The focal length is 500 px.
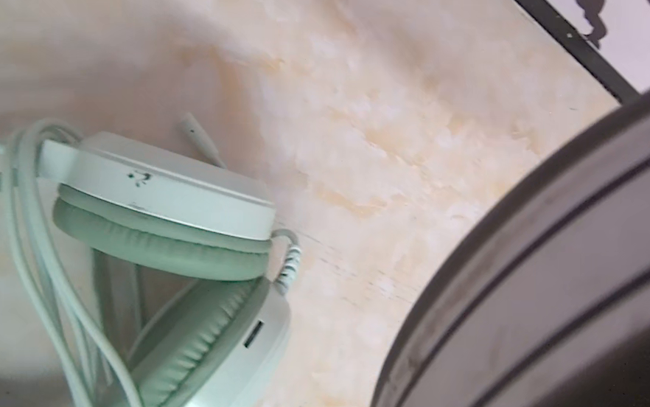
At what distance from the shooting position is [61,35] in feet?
0.94

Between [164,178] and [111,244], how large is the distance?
1.35 inches

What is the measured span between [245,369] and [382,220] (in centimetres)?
16.8

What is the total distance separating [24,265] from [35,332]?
88 mm

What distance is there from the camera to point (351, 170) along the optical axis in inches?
13.94

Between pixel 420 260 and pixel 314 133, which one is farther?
pixel 420 260

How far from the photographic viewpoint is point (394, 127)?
1.204 ft

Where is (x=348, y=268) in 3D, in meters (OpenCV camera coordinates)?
(0.019, 0.043, 0.355)

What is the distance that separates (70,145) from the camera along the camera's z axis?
0.762 feet

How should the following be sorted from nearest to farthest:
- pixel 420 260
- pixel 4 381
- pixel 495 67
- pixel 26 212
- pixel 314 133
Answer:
1. pixel 26 212
2. pixel 4 381
3. pixel 314 133
4. pixel 420 260
5. pixel 495 67

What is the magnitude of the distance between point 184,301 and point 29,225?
0.07m

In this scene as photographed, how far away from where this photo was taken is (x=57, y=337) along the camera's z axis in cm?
22.4

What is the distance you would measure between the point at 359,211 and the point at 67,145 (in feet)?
0.62

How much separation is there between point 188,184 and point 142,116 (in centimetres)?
10.7

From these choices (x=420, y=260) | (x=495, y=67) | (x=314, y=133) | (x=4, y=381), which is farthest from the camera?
(x=495, y=67)

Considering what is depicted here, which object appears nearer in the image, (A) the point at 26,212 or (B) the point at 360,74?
(A) the point at 26,212

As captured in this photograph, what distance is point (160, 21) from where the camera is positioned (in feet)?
1.00

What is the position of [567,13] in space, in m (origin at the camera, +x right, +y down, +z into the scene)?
(0.233, -0.170, 0.449)

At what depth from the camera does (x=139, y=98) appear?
0.30 metres

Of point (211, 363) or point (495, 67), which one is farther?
point (495, 67)

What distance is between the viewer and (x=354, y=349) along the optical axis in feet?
1.18

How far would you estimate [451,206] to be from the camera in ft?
1.27

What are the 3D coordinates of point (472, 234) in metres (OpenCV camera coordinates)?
(0.022, 0.004, 0.070)
